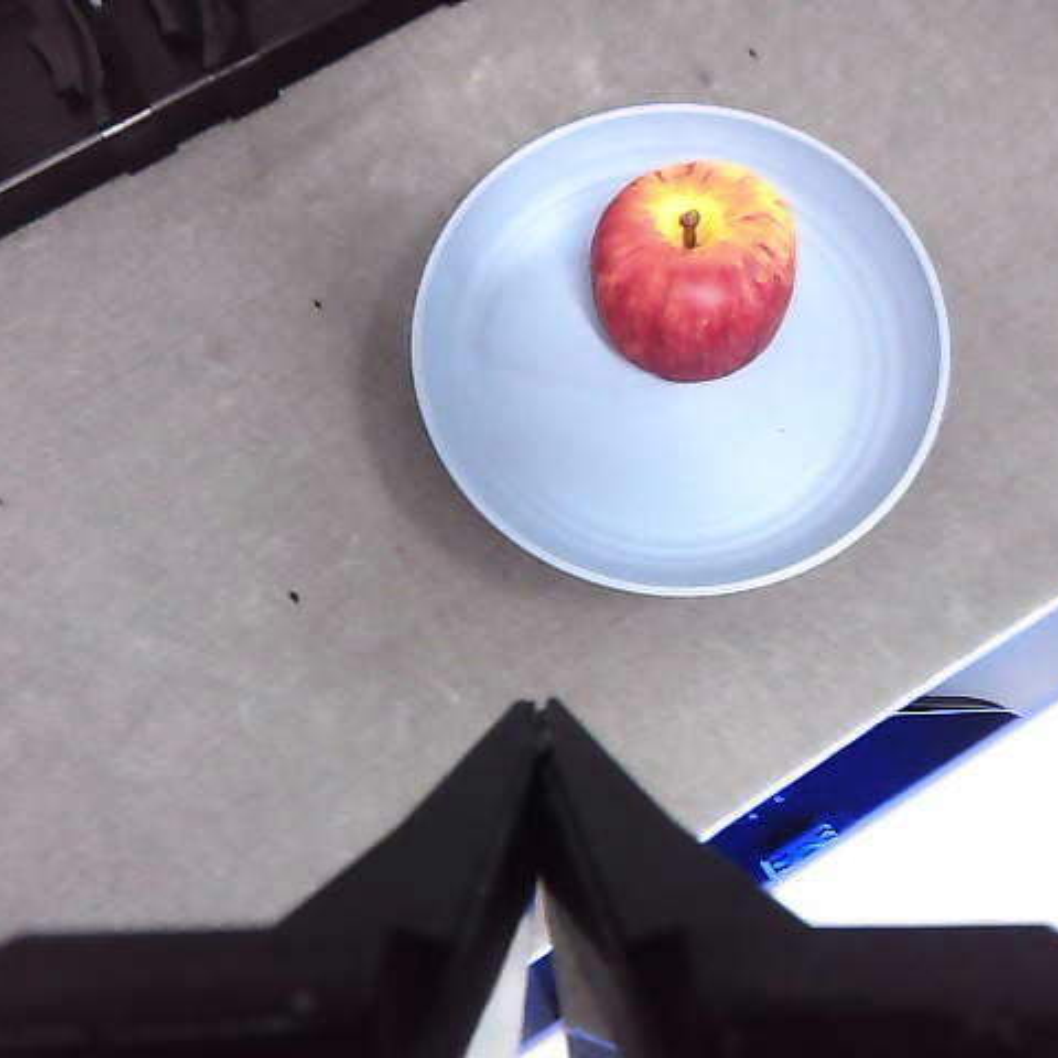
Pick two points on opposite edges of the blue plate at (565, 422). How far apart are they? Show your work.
Real size ~ 19.9 cm
Edge pixels: (411, 350), (948, 350)
Apparent size = 948 - 411 = 537 px
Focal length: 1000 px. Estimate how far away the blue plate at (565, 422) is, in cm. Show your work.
Distance = focal length * real size / apparent size = 1000 * 19.9 / 537 = 37.1 cm
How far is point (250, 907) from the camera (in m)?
0.348
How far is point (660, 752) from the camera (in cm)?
35.6
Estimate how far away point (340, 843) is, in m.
0.353
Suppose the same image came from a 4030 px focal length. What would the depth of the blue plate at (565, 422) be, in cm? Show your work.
Distance = focal length * real size / apparent size = 4030 * 19.9 / 537 = 149.3 cm
